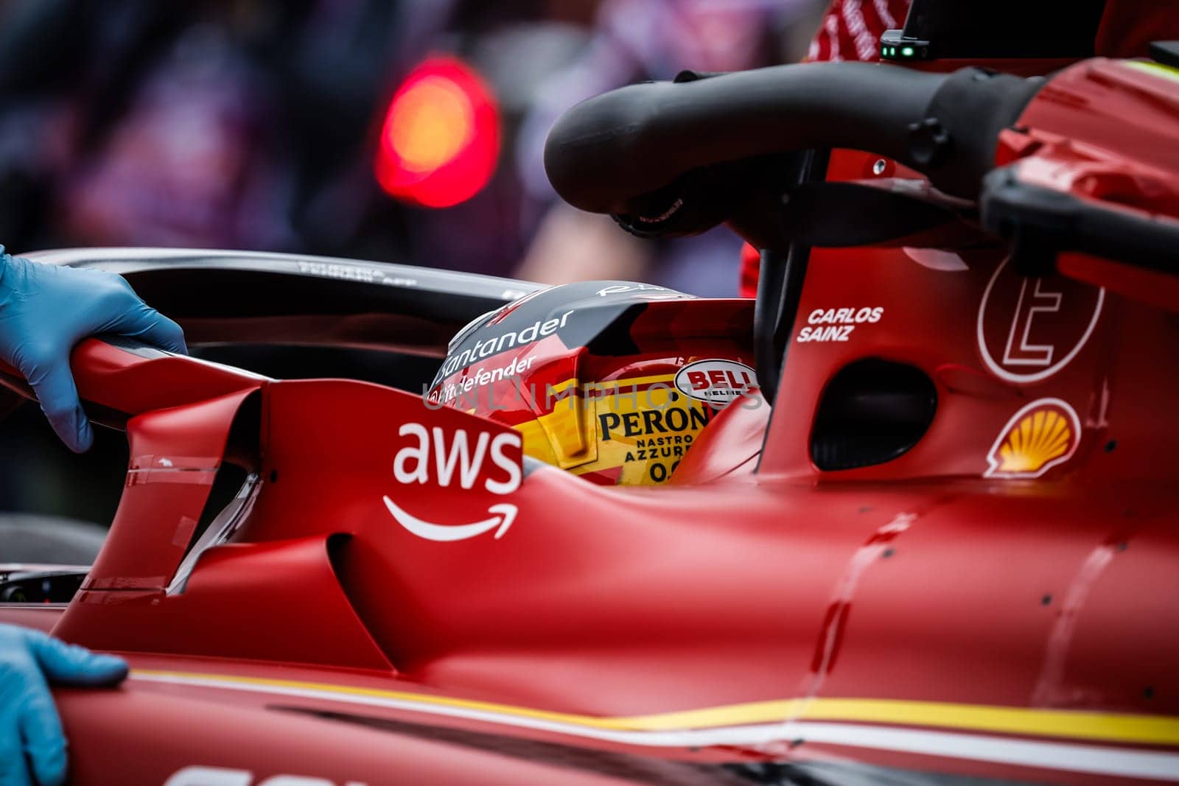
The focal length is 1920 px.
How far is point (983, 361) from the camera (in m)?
1.56
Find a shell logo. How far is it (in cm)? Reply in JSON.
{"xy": [1035, 440], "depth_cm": 152.6}
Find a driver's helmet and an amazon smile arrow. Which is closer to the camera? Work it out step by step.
Driver's helmet: at (601, 373), depth ≈ 190.6 cm
Amazon smile arrow: at (455, 530), depth ≈ 157.8 cm
Compare the depths: 157.8 < 190.6
Closer to the camera: amazon smile arrow
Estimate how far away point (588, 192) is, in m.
1.67
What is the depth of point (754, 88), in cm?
156.0
